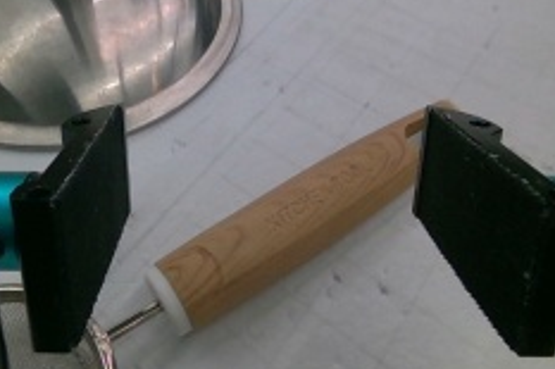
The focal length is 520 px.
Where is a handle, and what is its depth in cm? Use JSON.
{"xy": [270, 236], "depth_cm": 14.9}
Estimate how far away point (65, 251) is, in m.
0.07
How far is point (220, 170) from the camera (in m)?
0.18
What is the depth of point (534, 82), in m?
0.21
